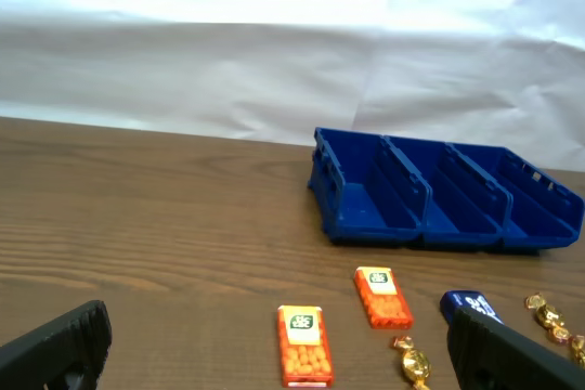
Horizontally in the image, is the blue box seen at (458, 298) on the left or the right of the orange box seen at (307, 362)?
Right.

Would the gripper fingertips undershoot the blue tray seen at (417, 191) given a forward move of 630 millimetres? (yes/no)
No.

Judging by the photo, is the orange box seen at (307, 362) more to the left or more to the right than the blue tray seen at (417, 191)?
Left.

